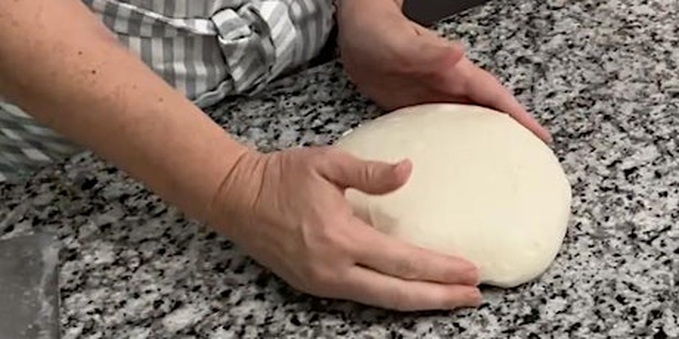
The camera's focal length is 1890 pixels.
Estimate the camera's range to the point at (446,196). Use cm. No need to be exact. Approximately 122 centimeters
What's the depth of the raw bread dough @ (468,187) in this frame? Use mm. Approximately 1227 millimeters
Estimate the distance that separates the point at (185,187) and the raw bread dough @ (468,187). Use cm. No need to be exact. Approximately 19 centimeters
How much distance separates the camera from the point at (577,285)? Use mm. Approximately 1212 millimeters
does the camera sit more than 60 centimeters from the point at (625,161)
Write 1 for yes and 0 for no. 1
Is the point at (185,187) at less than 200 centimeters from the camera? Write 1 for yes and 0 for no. 1
